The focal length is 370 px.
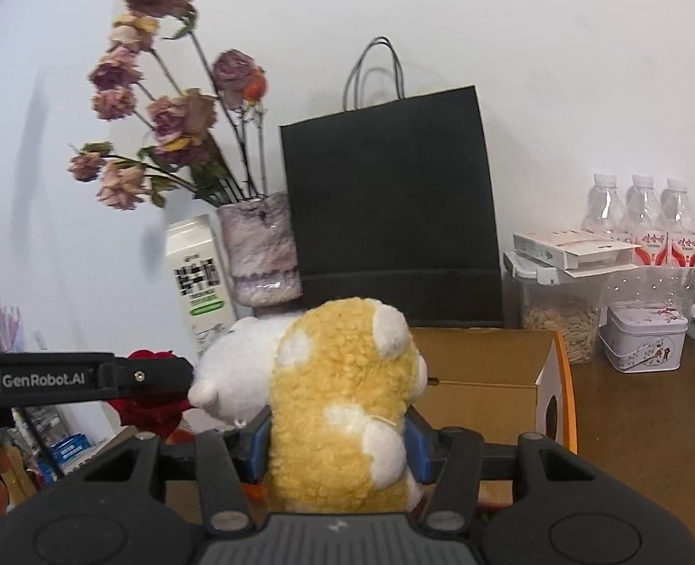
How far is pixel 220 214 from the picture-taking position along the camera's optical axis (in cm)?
47.3

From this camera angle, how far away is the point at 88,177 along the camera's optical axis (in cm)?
47.1

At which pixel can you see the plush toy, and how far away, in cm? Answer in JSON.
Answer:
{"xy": [338, 415], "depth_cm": 10.4}

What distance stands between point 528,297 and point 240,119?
39.0 cm

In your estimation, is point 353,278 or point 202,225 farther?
point 202,225

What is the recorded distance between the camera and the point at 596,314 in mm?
358

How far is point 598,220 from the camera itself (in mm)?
402

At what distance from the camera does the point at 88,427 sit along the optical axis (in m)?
1.133

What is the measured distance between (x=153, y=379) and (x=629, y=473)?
1.133 feet

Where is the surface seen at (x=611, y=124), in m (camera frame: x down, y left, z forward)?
(-0.229, -0.356, 0.371)

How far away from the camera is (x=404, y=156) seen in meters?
0.388

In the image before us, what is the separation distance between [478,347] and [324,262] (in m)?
0.215

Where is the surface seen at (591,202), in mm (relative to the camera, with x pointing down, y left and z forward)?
(-119, -329, 411)

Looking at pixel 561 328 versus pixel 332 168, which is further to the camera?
pixel 332 168

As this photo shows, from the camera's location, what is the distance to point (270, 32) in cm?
49.1

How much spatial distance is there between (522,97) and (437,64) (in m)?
0.124

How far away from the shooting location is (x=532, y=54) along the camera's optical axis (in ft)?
1.253

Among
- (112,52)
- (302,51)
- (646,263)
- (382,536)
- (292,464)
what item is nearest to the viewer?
(382,536)
